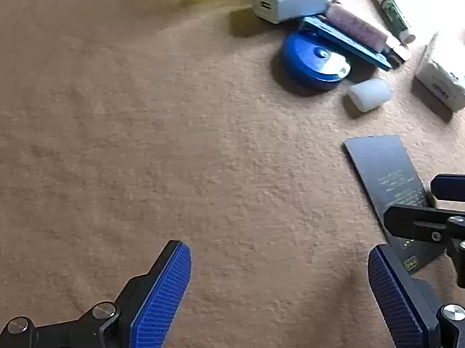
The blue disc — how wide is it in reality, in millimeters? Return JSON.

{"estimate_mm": 46}

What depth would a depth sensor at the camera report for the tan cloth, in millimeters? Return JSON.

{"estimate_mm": 158}

